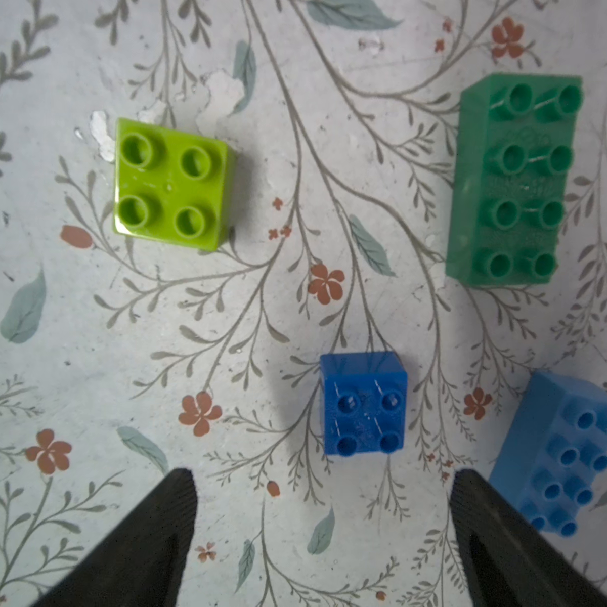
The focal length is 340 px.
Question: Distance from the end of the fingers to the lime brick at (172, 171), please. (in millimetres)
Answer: Approx. 98 mm.

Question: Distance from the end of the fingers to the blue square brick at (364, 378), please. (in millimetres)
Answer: Approx. 41 mm.

